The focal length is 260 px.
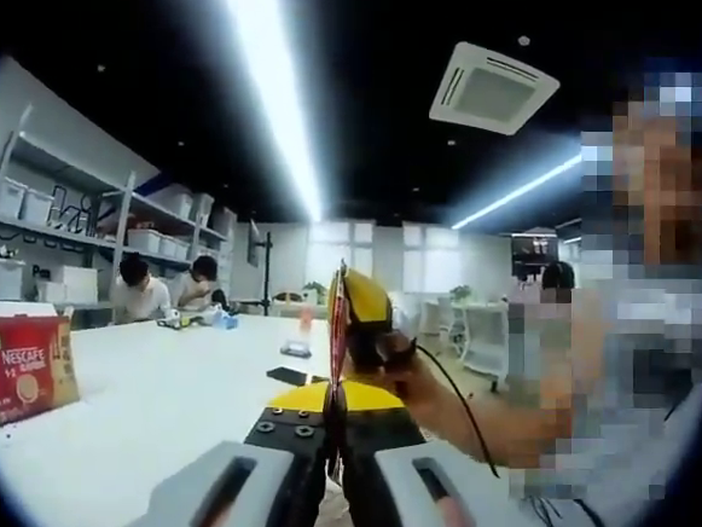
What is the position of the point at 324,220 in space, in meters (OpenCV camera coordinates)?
(-0.608, -0.982, 5.767)

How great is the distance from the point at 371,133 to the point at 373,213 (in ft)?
8.429

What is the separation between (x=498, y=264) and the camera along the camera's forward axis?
17.779 ft

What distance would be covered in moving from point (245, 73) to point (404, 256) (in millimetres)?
4786

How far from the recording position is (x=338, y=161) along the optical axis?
10.371 ft

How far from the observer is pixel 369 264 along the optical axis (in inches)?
222.47

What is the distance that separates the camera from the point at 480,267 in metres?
5.446

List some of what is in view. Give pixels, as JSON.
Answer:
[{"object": "upright coffee pouch", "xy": [338, 323]}]

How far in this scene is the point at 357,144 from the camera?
2768mm

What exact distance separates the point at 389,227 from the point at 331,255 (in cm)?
146.4

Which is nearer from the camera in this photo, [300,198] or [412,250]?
[300,198]

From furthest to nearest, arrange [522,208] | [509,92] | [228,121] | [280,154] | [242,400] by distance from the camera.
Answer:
[522,208]
[280,154]
[228,121]
[509,92]
[242,400]

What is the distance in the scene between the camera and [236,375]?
595 mm

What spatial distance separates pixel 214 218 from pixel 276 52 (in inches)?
144.51

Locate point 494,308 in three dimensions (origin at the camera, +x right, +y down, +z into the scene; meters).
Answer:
(1.014, 0.317, 1.571)

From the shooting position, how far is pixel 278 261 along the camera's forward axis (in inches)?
217.49

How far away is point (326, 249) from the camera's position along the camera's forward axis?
18.861 feet

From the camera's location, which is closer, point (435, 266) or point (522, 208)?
point (522, 208)
